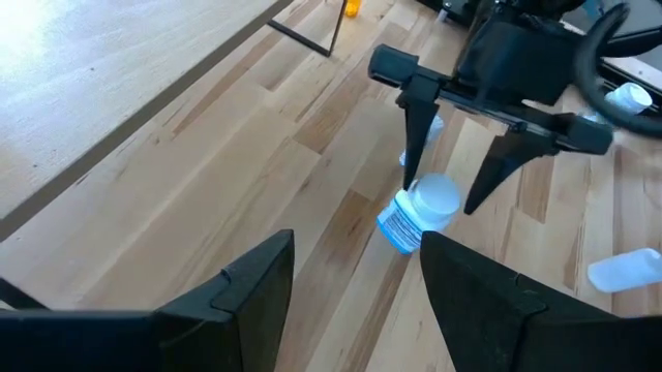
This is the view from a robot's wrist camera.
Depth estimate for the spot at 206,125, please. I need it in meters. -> about 0.357 meters
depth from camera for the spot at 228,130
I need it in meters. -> about 0.360 meters
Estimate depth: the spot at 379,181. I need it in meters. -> about 0.373 meters
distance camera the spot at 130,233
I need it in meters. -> about 0.289 meters
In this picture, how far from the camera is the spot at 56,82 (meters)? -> about 0.173 meters
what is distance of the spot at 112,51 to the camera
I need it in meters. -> about 0.191 meters
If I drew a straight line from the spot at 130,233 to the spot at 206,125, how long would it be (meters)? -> about 0.133 meters
